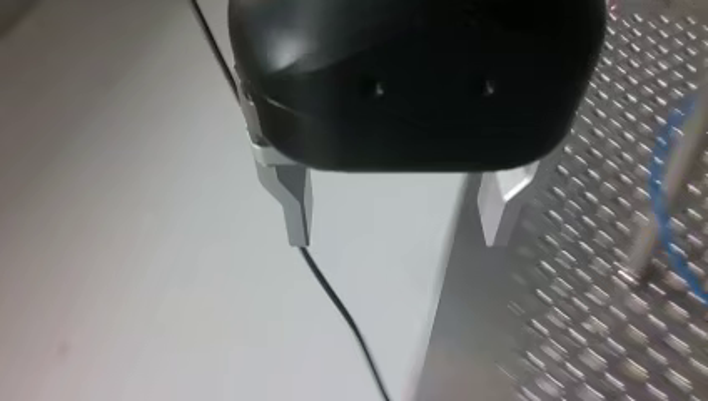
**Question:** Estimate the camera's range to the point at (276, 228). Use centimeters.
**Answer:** roughly 38.1 centimeters

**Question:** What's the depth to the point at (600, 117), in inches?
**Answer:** roughly 14.9 inches

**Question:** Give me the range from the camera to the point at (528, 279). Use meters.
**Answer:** roughly 0.315 meters

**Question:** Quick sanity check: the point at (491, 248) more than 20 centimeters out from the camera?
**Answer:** yes

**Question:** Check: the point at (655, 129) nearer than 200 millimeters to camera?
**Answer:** no

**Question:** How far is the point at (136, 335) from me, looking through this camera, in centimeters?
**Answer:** roughly 34.6 centimeters

